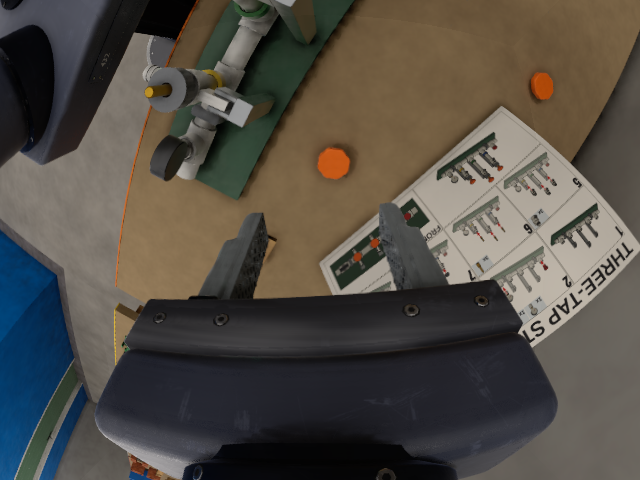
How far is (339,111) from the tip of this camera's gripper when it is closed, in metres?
0.285

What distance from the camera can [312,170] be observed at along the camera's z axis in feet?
1.423

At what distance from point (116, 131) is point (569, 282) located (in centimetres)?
169.7

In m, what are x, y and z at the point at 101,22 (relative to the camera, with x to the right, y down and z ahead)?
(-0.221, -0.220, 0.168)

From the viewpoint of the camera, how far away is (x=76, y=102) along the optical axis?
22.0 centimetres

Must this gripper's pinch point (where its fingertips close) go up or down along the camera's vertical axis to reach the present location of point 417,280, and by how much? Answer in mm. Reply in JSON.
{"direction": "down", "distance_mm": 25}

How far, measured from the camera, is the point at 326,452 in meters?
0.037

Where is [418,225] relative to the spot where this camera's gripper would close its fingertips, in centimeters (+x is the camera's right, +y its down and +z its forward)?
(14.6, -1.2, 24.8)

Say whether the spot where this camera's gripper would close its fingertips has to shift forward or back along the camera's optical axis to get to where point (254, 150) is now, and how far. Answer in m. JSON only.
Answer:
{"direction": "forward", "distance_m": 0.236}

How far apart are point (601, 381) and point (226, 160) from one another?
648mm

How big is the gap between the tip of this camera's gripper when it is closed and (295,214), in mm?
314

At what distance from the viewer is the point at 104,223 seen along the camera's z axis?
1392 millimetres

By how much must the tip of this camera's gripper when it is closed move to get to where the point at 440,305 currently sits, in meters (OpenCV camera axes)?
(0.030, 0.027, -0.094)

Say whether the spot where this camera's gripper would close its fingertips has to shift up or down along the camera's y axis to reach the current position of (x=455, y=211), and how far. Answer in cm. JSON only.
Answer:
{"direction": "up", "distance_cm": 3.1}

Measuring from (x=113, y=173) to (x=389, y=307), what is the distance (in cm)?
166.4

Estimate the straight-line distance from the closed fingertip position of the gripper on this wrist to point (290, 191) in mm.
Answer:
301

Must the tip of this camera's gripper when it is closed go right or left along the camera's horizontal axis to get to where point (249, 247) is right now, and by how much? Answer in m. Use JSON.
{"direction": "left", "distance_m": 0.034}

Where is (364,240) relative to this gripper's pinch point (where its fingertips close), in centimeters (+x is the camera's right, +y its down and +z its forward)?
(7.2, 1.1, 30.4)

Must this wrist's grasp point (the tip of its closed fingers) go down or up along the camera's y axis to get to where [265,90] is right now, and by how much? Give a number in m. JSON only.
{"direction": "up", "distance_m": 0.197}

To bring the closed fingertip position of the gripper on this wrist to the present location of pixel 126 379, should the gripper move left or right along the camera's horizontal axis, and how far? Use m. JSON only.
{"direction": "left", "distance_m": 0.049}
